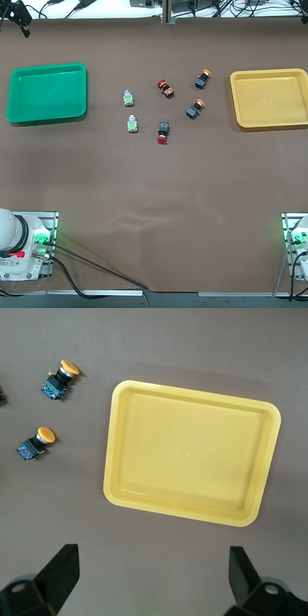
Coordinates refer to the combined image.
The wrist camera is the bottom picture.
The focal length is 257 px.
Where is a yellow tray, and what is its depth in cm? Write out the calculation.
Position in the image: (192, 453)
Opposite edges: (108, 440), (270, 467)
Size in pixels = sqrt((270 - 108)^2 + (467 - 440)^2) = 164 px
Actual size: about 33.4 cm
Depth = focal length * actual size / size in pixels = 257 * 33.4 / 164 = 52.3 cm
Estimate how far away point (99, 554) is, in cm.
62.3
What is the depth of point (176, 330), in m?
0.498
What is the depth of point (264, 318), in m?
0.481
